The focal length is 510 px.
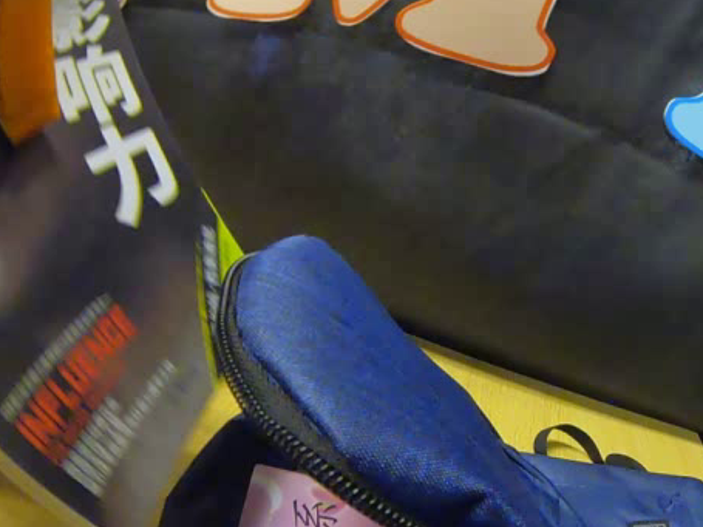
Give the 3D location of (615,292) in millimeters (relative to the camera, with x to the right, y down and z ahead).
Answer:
(262, 30, 444)

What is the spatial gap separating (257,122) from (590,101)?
0.344m

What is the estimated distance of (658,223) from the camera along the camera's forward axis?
40.7 cm

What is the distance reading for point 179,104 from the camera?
0.550 metres

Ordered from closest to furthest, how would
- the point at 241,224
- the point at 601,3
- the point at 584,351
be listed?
1. the point at 601,3
2. the point at 584,351
3. the point at 241,224

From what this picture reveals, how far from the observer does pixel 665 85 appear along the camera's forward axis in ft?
1.208

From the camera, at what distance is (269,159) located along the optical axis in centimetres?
54.0

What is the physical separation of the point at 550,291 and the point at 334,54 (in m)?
0.359

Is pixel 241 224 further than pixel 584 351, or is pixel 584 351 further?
pixel 241 224

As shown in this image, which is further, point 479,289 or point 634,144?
point 479,289

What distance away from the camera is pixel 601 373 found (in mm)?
479

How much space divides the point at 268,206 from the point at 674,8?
0.474 meters

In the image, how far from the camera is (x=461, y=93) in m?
0.443

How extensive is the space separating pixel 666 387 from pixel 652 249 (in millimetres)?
191

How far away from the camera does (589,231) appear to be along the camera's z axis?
437 millimetres

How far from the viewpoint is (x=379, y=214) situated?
51.4 cm

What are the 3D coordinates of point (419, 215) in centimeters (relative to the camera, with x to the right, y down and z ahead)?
(6.7, -5.4, 49.8)

